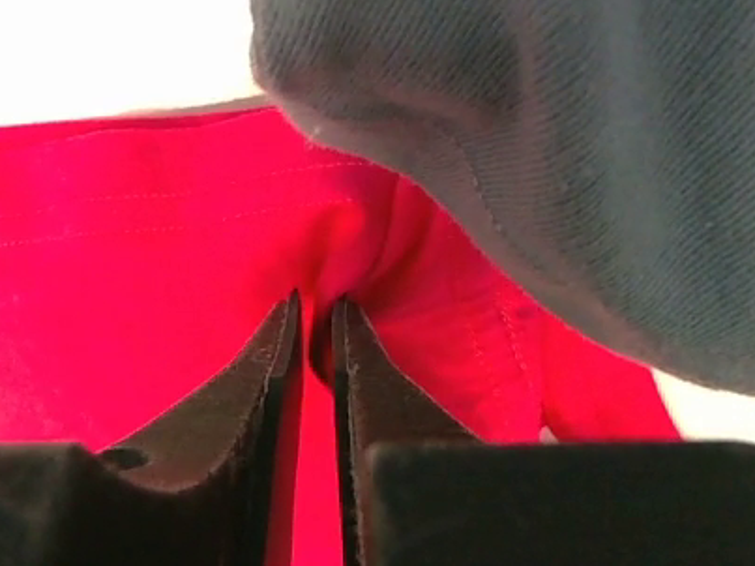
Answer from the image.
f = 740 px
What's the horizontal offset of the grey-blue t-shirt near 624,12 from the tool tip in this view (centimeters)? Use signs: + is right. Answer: 2.7
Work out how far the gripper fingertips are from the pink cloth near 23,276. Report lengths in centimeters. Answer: 8.2
